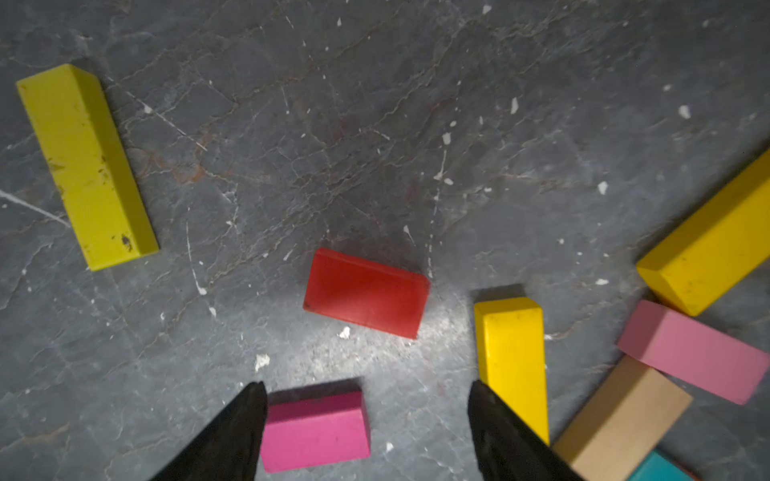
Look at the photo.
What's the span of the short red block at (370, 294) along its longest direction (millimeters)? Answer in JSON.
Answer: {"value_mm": 59}
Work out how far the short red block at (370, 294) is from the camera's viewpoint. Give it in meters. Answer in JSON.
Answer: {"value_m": 0.136}
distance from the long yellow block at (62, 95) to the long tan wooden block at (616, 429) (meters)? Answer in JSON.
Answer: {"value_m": 0.318}
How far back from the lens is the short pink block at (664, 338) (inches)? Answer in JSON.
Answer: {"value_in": 5.4}
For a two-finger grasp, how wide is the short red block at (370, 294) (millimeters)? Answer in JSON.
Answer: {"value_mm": 31}
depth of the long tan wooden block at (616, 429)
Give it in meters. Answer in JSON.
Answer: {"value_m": 0.144}
